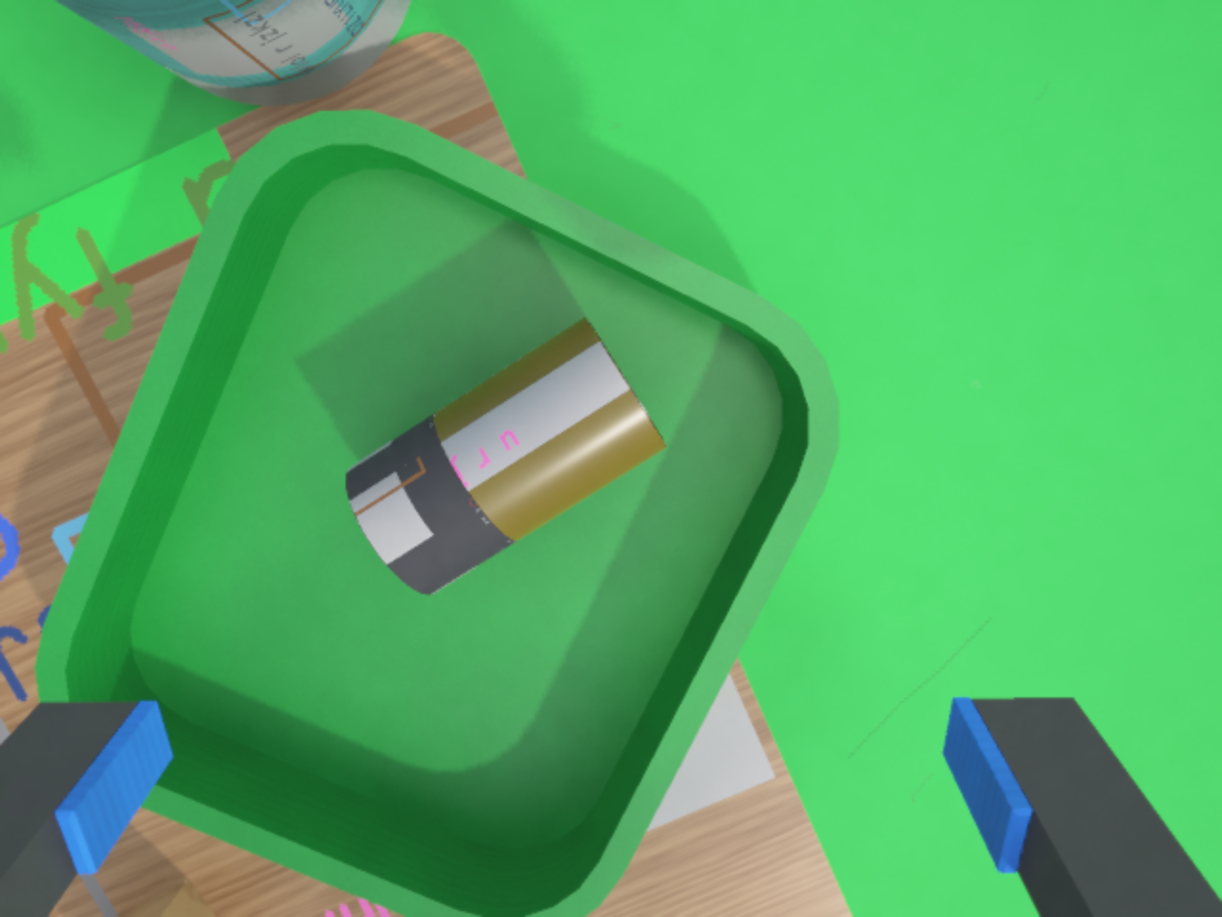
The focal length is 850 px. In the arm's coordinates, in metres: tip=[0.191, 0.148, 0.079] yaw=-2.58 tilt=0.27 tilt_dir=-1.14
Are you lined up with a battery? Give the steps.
Battery: at (501, 461)
Going straight down, the gripper lands at: (571, 544)
Offset right in the picture ≈ -0.013 m
Offset up in the picture ≈ 0.026 m
Picture right, in the arm's axes = (cos(yaw), sin(yaw)) = (cos(-2.58), sin(-2.58)) = (-0.846, -0.533)
Picture up, in the arm's axes = (-sin(yaw), cos(yaw)) = (0.533, -0.846)
Move = offset right × picture right + offset up × picture up = -0.013 × (-0.846, -0.533) + 0.026 × (0.533, -0.846) = (0.025, -0.015) m
Goal = tip + move = (0.191, 0.148) + (0.025, -0.015) = (0.216, 0.133) m
Length of the move = √(0.025² + (-0.015)²) = 0.029 m
Lined up (within 0.02 m)? 0.029 ≥ 0.02, so no
